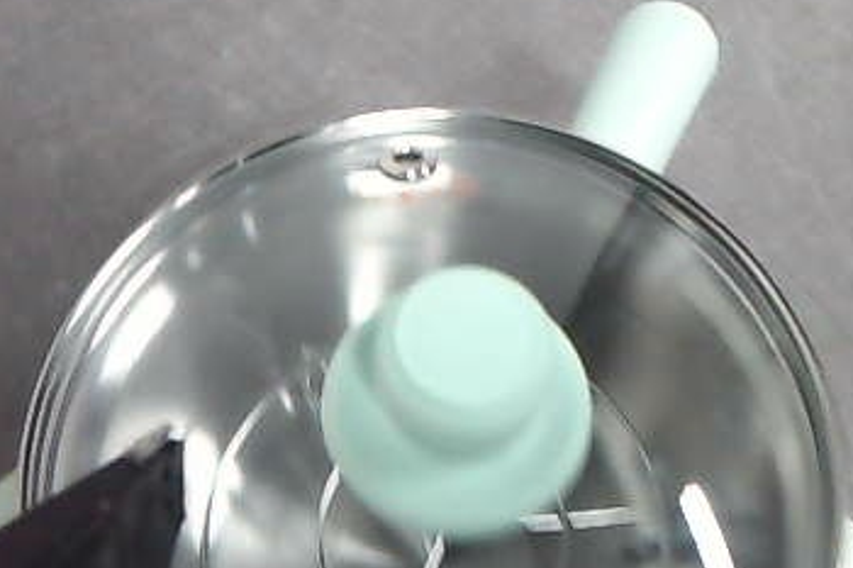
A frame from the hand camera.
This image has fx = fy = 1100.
Prompt: Would a 10 cm advance of the TCP along its approach vector fall short of the knob? Reply YES or NO.
Response: NO

Prompt: Gripper needs to go left or right to reach the knob?
Response: Left

